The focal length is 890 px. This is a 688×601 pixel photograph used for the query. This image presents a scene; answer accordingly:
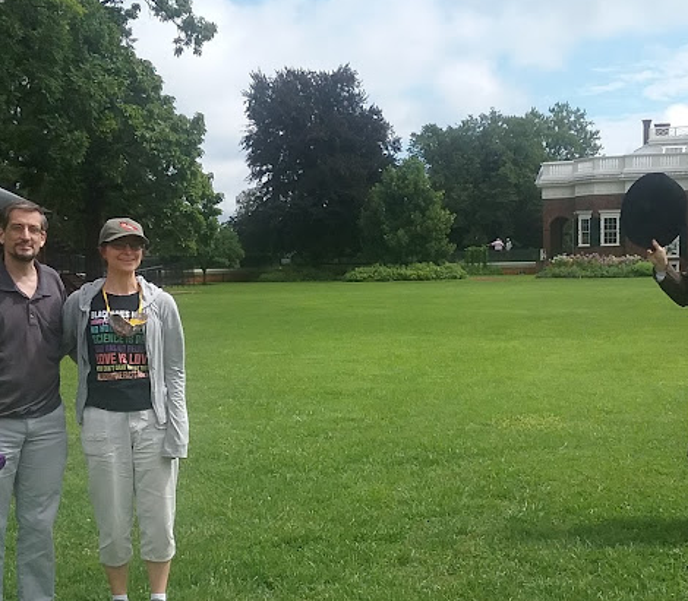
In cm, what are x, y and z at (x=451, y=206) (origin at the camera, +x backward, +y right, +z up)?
(-6770, 827, 720)

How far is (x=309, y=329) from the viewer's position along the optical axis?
18.5 m

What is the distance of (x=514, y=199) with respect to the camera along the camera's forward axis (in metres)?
66.9

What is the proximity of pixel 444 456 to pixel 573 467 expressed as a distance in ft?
3.49

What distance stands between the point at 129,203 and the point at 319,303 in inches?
436

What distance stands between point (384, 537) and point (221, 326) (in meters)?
14.7

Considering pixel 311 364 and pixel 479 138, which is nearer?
pixel 311 364

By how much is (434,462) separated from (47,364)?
392 centimetres

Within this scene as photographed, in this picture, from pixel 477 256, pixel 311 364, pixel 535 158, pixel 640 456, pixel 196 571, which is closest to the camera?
pixel 196 571

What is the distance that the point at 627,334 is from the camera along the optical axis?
16407 millimetres

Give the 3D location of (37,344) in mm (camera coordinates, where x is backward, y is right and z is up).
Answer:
(-4191, -1432, -204)

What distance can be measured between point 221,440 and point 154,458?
4.20m

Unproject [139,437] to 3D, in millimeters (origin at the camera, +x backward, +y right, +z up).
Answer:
(-4138, -939, -632)

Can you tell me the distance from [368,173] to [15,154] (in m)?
30.8

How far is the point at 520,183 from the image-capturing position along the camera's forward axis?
67314 millimetres

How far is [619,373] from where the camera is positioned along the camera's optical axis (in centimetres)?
1169

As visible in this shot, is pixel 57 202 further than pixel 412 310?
Yes

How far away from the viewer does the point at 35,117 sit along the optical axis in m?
26.0

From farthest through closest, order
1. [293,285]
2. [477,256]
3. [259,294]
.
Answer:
[477,256] → [293,285] → [259,294]

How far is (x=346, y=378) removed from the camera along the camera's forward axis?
1173 centimetres

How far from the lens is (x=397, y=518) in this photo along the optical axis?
5892 millimetres

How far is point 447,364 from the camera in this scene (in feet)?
42.2

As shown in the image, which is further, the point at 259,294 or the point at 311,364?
the point at 259,294
